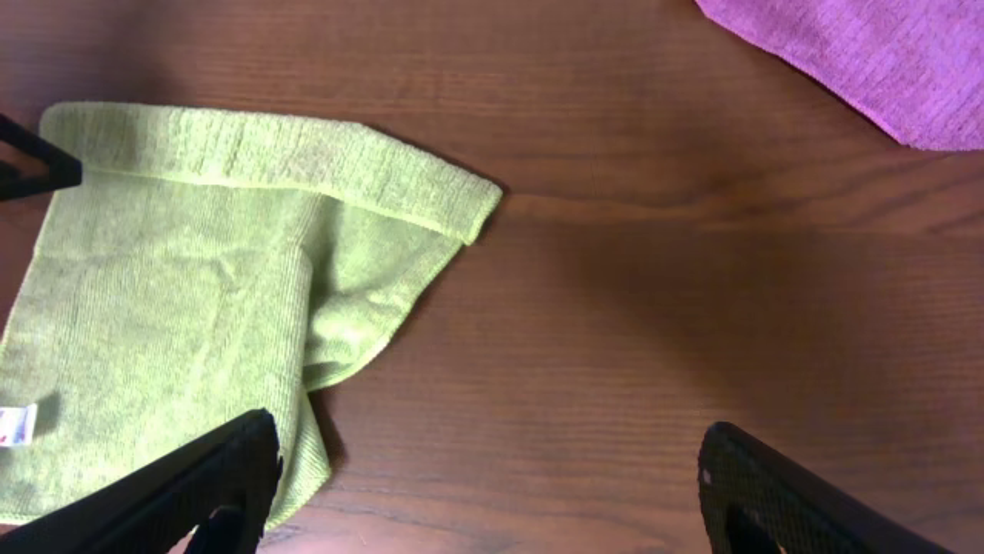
Operator: Pushing the green cloth at pixel (248, 243) from its left side in the image, would it travel toward the middle or the edge of the photo?
Robot: The middle.
Operator: If the photo were mistakenly rotated 180 degrees and then flipped top-to-bottom, which side of centre would the small white tag at pixel (22, 422) be on, right or left?
Robot: Right.
Operator: Sorting the image centre and the green cloth at pixel (248, 243) by x descending, which comes first, the object or the centre?
Robot: The centre.
